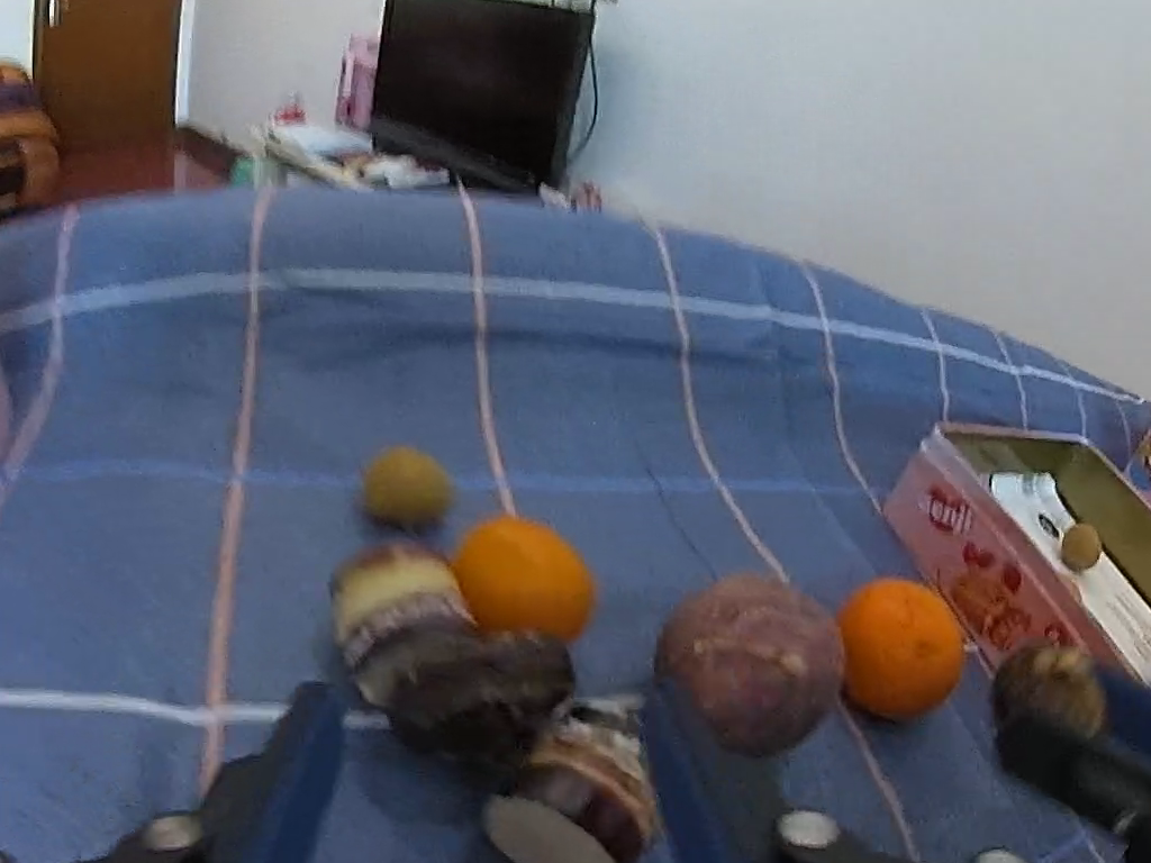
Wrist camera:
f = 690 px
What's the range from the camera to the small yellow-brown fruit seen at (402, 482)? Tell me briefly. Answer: 205 millimetres.
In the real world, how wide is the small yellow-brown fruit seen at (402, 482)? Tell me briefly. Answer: That'd be about 27 millimetres.
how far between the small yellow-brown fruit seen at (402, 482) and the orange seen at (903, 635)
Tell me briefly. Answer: ~157 millimetres
